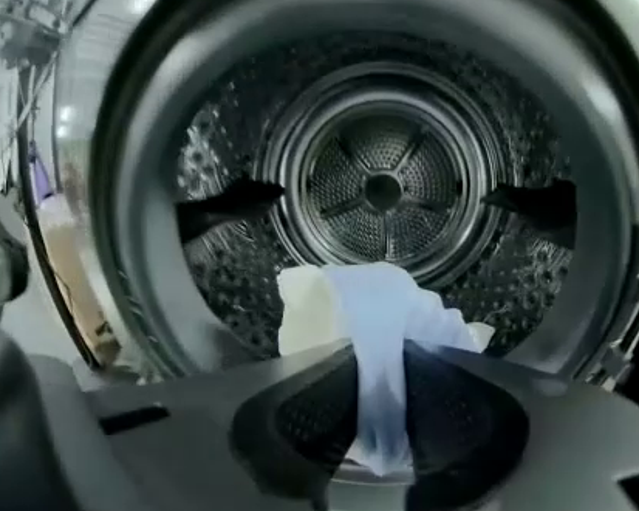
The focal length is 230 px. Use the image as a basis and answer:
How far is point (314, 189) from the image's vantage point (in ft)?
1.883

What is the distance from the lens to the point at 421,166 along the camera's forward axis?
0.480 meters

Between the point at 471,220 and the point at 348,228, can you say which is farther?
the point at 348,228

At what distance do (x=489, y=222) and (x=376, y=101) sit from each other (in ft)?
1.252

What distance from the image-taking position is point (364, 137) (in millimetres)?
493

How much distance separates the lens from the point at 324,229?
0.609 metres

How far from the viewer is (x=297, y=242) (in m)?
0.611

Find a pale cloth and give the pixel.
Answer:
(378, 312)

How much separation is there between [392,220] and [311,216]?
0.204m

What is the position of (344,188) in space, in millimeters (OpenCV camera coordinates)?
(56, -163, 555)

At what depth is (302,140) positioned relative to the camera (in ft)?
1.685

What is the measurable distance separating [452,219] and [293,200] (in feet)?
1.302

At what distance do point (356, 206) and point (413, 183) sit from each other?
15.2cm

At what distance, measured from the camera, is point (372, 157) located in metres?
0.507

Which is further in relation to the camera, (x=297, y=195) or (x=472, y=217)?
(x=297, y=195)

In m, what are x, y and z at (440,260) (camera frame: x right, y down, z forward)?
(0.297, 0.019, 0.531)

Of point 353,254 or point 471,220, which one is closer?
point 471,220

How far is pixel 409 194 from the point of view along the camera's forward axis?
1.687ft
